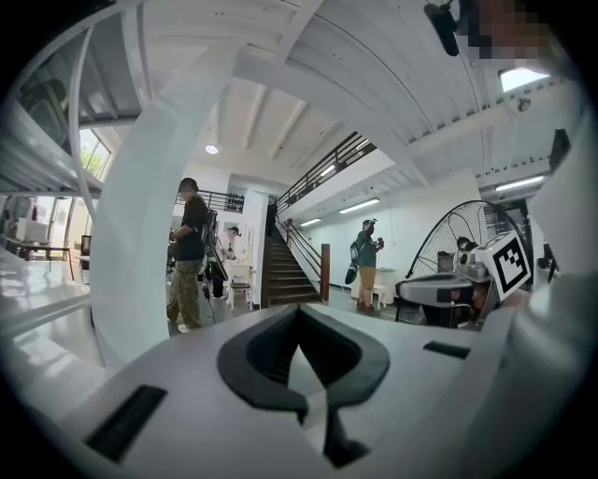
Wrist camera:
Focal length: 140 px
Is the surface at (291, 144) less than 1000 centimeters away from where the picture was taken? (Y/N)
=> Y
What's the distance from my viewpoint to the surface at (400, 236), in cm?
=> Maybe 274.4 centimeters.
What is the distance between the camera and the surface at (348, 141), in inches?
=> I'd estimate 116.6 inches.
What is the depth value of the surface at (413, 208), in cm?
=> Close to 252.7 centimeters.
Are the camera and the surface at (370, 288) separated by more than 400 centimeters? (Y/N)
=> N
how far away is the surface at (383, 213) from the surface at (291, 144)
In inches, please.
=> Roughly 187.6 inches.
